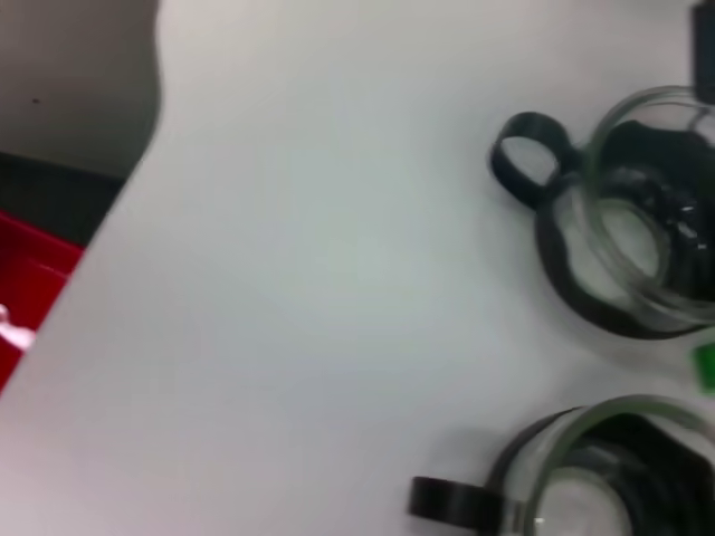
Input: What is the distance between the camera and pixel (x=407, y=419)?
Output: ~0.219 metres
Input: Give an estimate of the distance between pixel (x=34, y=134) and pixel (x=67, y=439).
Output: ~0.738 metres
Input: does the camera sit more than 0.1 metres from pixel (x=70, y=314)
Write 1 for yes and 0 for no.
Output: 1
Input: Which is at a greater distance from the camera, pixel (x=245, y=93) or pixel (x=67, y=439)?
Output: pixel (x=245, y=93)
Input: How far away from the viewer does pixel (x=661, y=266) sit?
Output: ~0.248 metres
